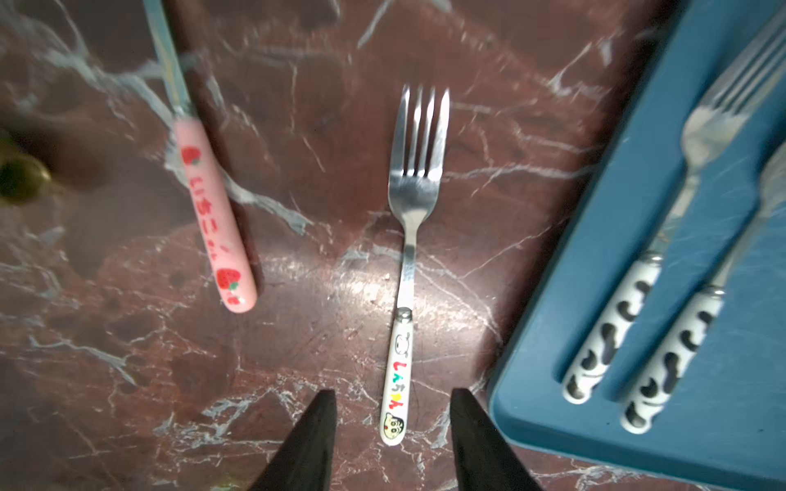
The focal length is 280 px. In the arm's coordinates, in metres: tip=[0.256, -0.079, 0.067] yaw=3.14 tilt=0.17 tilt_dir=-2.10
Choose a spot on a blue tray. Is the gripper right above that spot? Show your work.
Blue tray: at (716, 438)
Where the gripper would land: (384, 310)
Gap right in the image ≈ 0.222 m
Gap up in the image ≈ -0.098 m
Image right, in the arm's axes = (cos(yaw), sin(yaw)) = (cos(3.14), sin(3.14)) = (-1.000, 0.002)
Image up, in the arm's axes = (-sin(yaw), cos(yaw)) = (-0.002, -1.000)
Move = gap right · image right + gap up · image up = 0.222 · (-1.000, 0.002) + (-0.098) · (-0.002, -1.000) = (-0.222, 0.098) m
Target = tip + move = (0.256, -0.079) + (-0.222, 0.098) = (0.034, 0.019) m
Distance to move = √((-0.222)² + 0.098²) = 0.243 m
Lined up (within 0.02 m)? 0.243 ≥ 0.02, so no
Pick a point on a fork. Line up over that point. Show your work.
Fork: at (413, 181)
Where the gripper would land: (384, 310)
Gap right in the image ≈ 0.014 m
Gap up in the image ≈ 0.064 m
Image right, in the arm's axes = (cos(yaw), sin(yaw)) = (cos(3.14), sin(3.14)) = (-1.000, 0.002)
Image up, in the arm's axes = (-sin(yaw), cos(yaw)) = (-0.002, -1.000)
Move = gap right · image right + gap up · image up = 0.014 · (-1.000, 0.002) + 0.064 · (-0.002, -1.000) = (-0.014, -0.064) m
Target = tip + move = (0.256, -0.079) + (-0.014, -0.064) = (0.242, -0.143) m
Distance to move = √((-0.014)² + (-0.064)²) = 0.066 m
Already lined up (within 0.02 m)? 0.066 ≥ 0.02, so no
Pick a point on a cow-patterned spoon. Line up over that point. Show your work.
Cow-patterned spoon: at (648, 397)
Where the gripper would land: (384, 310)
Gap right in the image ≈ 0.142 m
Gap up in the image ≈ -0.044 m
Image right, in the arm's axes = (cos(yaw), sin(yaw)) = (cos(3.14), sin(3.14)) = (-1.000, 0.002)
Image up, in the arm's axes = (-sin(yaw), cos(yaw)) = (-0.002, -1.000)
Move = gap right · image right + gap up · image up = 0.142 · (-1.000, 0.002) + (-0.044) · (-0.002, -1.000) = (-0.142, 0.044) m
Target = tip + move = (0.256, -0.079) + (-0.142, 0.044) = (0.114, -0.035) m
Distance to move = √((-0.142)² + 0.044²) = 0.149 m
Already lined up (within 0.02 m)? 0.149 ≥ 0.02, so no
